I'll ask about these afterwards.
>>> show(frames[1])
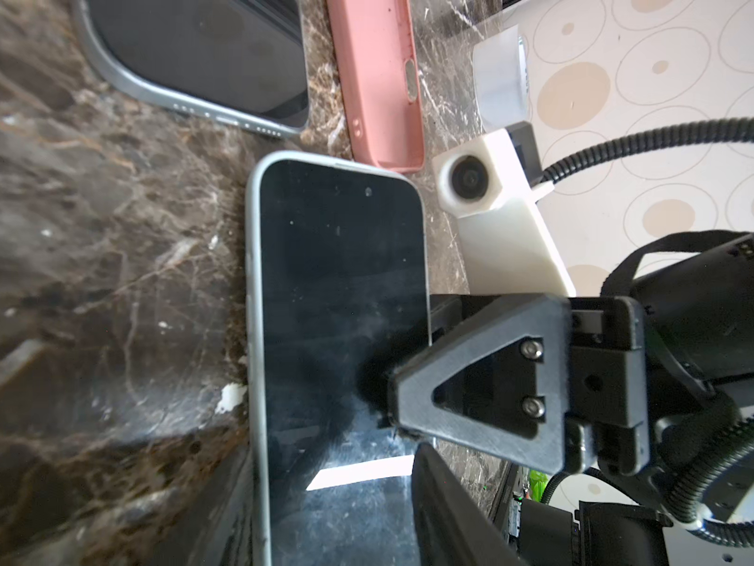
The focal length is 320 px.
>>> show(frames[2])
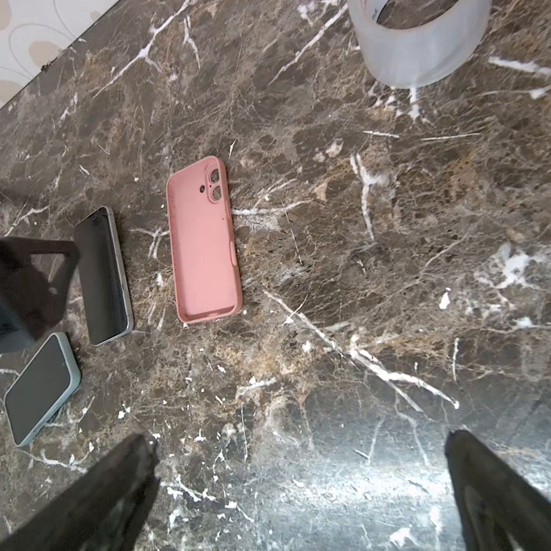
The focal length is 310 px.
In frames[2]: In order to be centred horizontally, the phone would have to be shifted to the right.
